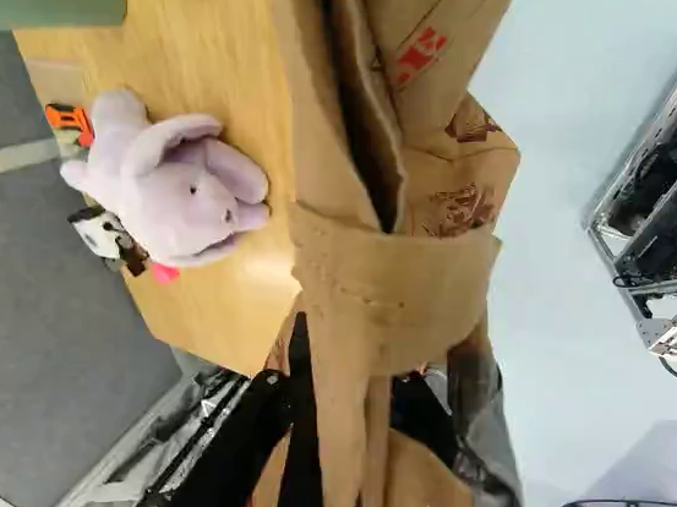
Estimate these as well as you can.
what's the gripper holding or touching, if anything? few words Brown paper bag
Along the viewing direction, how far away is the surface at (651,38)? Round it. Measured from the camera, the surface at (651,38) is 65 centimetres away.
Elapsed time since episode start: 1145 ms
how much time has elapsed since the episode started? 1145 ms
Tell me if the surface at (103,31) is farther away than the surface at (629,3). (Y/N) N
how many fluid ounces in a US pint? 16 fluid ounces
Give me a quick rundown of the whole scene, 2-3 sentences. A crumpled brown paper bag with printed markings fills the middle of the view, with black gripper parts at the bottom. To the left, a lavender stuffed animal and a few small items, including something orange and black, sit on a light wooden table. There's grey flooring or carpet on the far left, and a pale surface with a metal frame on the right.
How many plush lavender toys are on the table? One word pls One
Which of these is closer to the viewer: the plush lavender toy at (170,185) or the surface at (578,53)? In the comparison between the plush lavender toy at (170,185) and the surface at (578,53), the closer to the camera is the plush lavender toy at (170,185).
